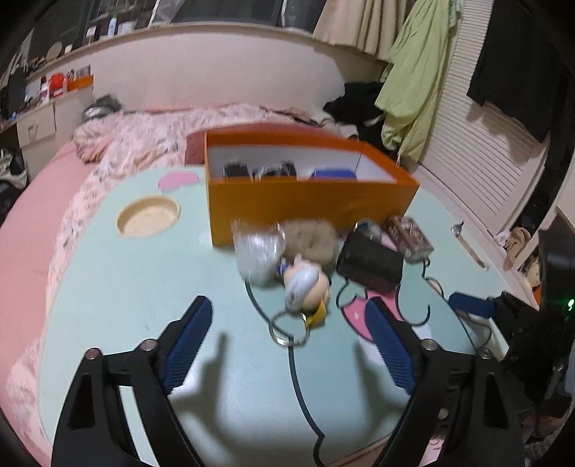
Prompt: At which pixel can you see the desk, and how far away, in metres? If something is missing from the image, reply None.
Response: (126, 280), 0.15 meters

